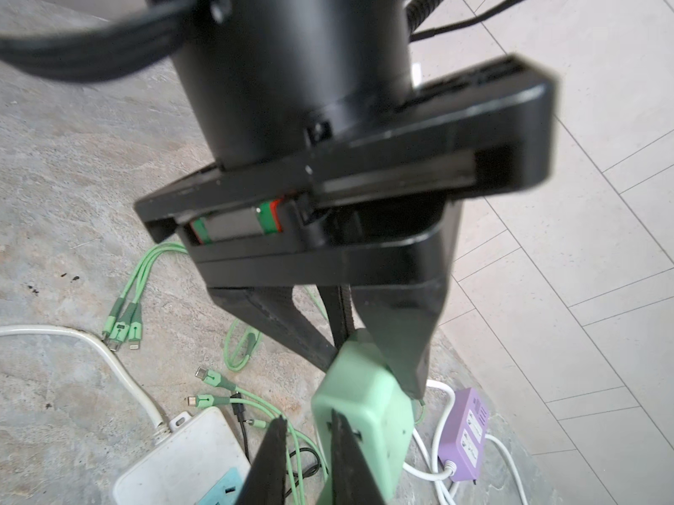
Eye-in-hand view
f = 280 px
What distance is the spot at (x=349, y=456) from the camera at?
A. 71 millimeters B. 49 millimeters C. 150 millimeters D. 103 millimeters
A
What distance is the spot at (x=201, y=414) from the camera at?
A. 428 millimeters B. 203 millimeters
B
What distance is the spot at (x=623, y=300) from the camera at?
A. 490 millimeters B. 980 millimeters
A
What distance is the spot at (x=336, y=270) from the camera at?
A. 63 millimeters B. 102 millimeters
A
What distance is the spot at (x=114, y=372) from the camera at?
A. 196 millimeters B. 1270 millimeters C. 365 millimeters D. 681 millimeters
A
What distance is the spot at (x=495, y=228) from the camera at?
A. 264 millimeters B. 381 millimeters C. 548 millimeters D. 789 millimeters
C
